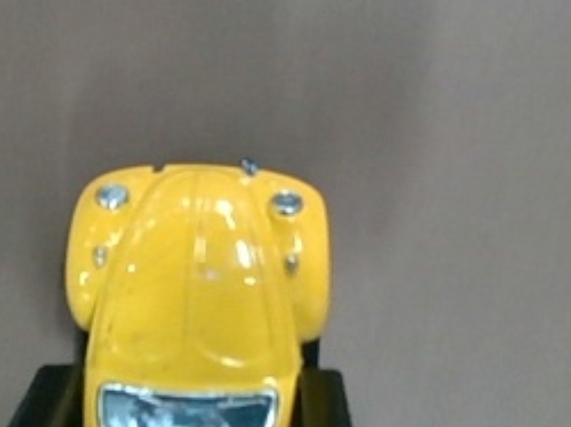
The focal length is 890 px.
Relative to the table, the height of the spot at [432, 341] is 0.0cm.
